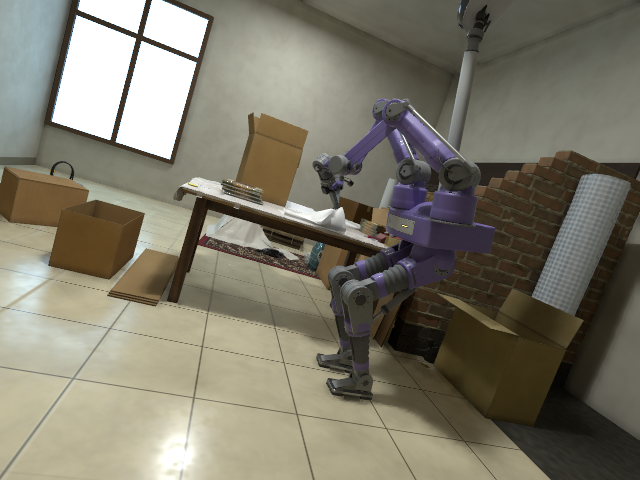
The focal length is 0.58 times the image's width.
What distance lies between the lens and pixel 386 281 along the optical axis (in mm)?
1385

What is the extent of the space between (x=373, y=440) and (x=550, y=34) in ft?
12.647

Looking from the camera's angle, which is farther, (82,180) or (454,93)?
(454,93)

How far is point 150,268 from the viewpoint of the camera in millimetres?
2051

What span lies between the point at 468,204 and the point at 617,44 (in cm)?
262.0

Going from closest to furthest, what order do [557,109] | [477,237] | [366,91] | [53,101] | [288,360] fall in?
[477,237], [288,360], [557,109], [53,101], [366,91]

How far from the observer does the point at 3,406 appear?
882 millimetres

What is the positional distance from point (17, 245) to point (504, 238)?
251.1cm

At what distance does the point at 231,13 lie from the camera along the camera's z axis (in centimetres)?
424.0

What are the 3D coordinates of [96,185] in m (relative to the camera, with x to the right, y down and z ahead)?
(-2.423, -0.591, 4.104)

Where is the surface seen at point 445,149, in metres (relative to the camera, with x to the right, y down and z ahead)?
(0.434, -0.313, 1.309)

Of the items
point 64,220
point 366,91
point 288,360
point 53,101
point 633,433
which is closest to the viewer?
point 288,360

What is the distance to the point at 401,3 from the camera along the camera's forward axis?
3.733 m

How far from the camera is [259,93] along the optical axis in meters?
4.470

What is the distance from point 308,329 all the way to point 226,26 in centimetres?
378.7

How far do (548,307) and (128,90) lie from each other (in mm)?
4403

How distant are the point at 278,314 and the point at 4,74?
323.6 centimetres

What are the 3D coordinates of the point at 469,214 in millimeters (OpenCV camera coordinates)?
(502, -86, 1272)

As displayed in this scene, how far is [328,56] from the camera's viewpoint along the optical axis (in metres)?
4.560

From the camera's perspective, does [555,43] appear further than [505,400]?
Yes

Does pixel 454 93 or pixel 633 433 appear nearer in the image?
pixel 633 433

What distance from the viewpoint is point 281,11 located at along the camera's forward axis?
14.268 ft

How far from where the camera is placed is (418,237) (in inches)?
53.49
